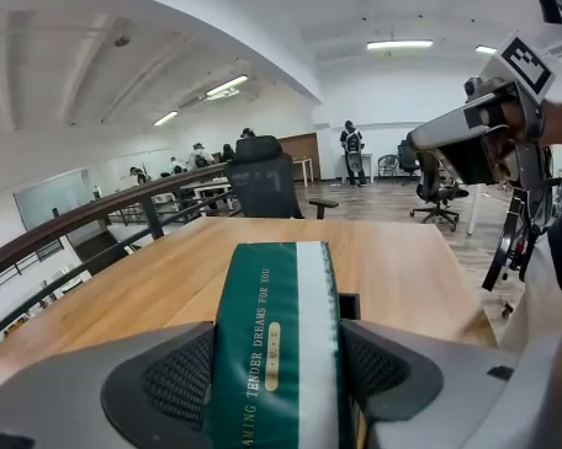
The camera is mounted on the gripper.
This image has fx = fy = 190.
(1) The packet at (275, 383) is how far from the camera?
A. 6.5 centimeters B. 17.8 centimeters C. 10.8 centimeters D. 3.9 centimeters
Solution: A. 6.5 centimeters
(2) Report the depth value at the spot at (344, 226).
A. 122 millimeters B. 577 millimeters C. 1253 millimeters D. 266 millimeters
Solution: B. 577 millimeters
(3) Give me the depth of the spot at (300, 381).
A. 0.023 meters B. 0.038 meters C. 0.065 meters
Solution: C. 0.065 meters
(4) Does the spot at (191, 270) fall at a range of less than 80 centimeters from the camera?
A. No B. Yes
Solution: B. Yes
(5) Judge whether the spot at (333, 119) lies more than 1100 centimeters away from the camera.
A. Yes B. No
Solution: B. No
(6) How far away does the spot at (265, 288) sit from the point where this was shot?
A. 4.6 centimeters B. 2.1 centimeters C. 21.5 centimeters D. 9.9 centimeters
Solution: D. 9.9 centimeters
